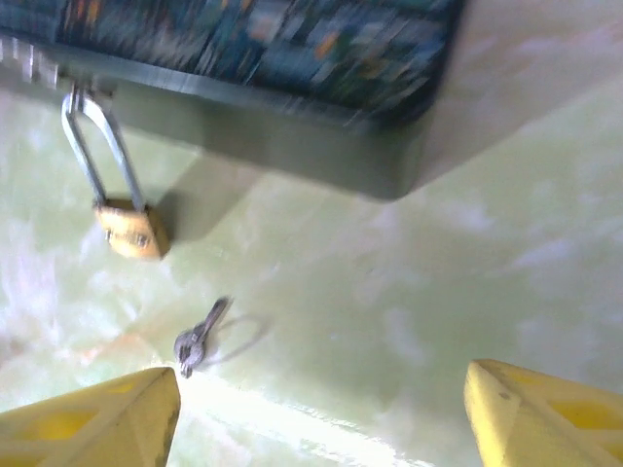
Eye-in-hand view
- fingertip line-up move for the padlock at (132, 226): left by 0.08 meters, up by 0.01 meters
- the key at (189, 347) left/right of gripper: left
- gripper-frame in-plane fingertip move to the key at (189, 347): left by 0.06 meters, down by 0.05 meters
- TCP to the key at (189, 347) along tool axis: 0.07 meters
